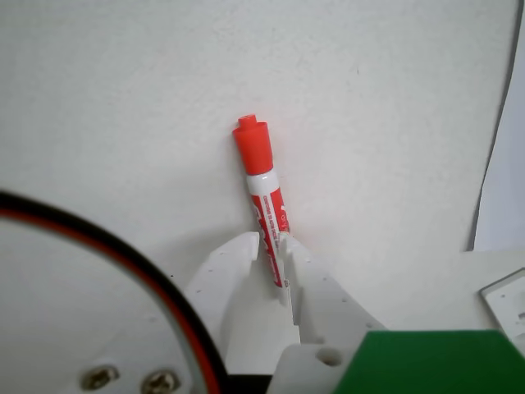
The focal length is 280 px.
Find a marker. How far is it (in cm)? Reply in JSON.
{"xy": [252, 139], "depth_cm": 12.8}
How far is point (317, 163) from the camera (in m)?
0.152
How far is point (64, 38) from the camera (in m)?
0.119
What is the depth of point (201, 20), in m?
0.120
